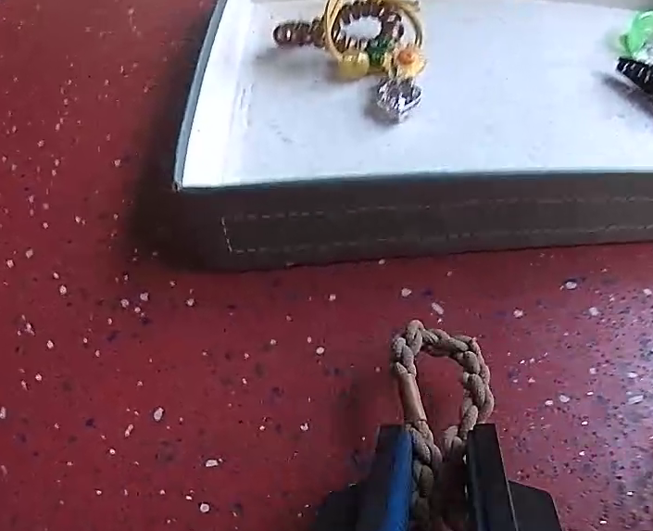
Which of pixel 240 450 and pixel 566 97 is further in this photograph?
pixel 566 97

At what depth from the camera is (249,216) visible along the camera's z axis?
0.16 meters

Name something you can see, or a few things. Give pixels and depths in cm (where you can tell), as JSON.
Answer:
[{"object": "grey tray", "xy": [527, 218], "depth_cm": 16.9}, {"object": "beige braided cord bracelet", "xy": [439, 403]}]

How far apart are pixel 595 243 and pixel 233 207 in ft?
0.39

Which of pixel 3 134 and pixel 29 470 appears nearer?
pixel 29 470

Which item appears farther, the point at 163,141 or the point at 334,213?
the point at 163,141

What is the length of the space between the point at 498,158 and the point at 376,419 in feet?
0.37

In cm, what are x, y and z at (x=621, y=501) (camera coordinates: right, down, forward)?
(7.5, 6.2, 12.6)

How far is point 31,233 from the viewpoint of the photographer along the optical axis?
206mm

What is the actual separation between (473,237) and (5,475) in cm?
16.3

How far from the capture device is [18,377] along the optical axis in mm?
164

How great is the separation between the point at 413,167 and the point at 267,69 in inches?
3.87

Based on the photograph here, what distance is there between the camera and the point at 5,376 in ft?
0.54

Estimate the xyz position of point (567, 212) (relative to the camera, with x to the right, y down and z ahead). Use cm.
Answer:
(7.5, -1.7, 16.7)

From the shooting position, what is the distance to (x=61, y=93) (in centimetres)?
27.2

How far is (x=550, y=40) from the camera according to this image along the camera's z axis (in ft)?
0.89

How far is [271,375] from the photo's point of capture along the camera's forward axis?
160 millimetres

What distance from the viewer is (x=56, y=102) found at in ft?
0.87
